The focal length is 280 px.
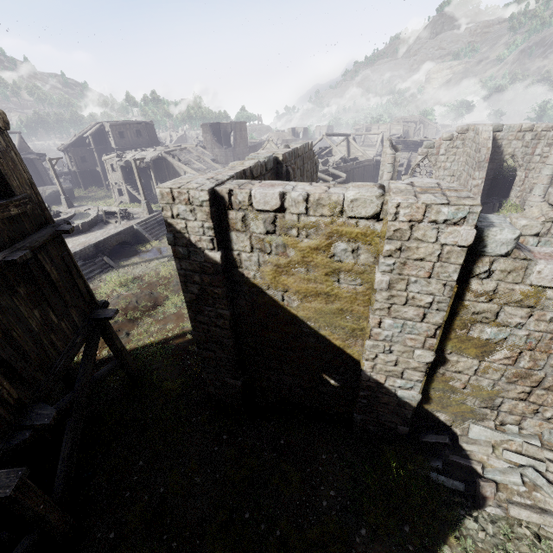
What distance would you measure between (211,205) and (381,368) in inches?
204

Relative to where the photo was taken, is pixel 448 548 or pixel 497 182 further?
pixel 497 182

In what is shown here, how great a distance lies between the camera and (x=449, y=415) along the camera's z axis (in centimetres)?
675

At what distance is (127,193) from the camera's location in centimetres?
3350

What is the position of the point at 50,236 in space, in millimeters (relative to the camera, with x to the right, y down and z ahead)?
(-5692, -1012, 6965)

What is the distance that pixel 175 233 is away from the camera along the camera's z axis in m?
6.34

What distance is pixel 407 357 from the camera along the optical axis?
5.91 metres

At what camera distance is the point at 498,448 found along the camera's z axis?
20.5 ft

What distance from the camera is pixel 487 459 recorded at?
6.20 meters

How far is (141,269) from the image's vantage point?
1953 cm

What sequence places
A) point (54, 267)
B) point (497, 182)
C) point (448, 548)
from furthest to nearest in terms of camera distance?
1. point (497, 182)
2. point (54, 267)
3. point (448, 548)

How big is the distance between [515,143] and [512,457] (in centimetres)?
2104

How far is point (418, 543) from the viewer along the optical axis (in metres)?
5.51

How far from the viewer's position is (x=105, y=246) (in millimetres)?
20750

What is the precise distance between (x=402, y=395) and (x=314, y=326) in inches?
101

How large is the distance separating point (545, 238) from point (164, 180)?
34.8 m

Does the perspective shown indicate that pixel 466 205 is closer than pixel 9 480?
Yes

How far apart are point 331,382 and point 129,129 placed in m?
45.3

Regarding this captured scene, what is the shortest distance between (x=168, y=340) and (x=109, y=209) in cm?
2020

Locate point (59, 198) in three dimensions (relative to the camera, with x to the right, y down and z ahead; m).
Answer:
(-28.37, -10.21, 36.09)

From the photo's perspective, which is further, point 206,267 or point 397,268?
point 206,267

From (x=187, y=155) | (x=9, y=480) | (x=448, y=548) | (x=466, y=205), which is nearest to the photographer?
(x=466, y=205)

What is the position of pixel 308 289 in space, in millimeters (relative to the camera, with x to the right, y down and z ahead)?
(707, 300, 6199)
